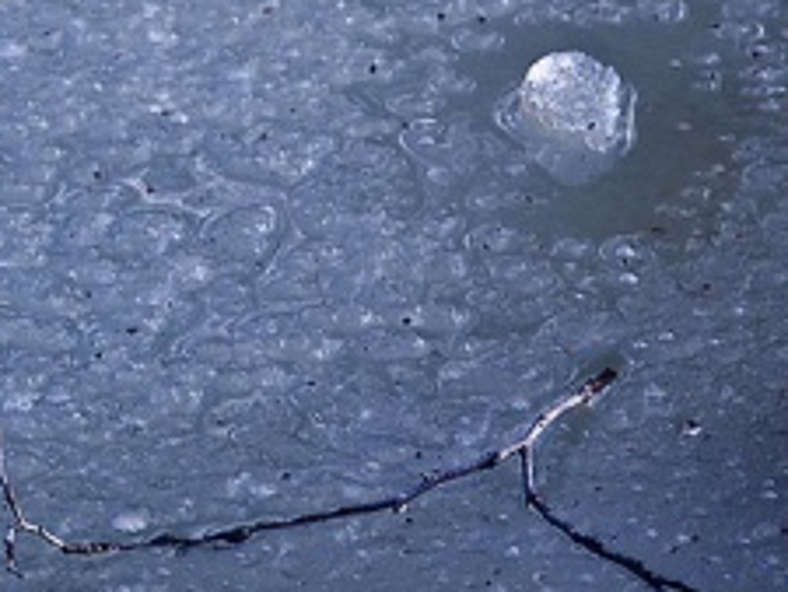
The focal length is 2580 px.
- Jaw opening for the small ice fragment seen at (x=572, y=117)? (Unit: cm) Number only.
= 4.2
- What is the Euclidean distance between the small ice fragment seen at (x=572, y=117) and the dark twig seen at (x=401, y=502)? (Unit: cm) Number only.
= 14.5
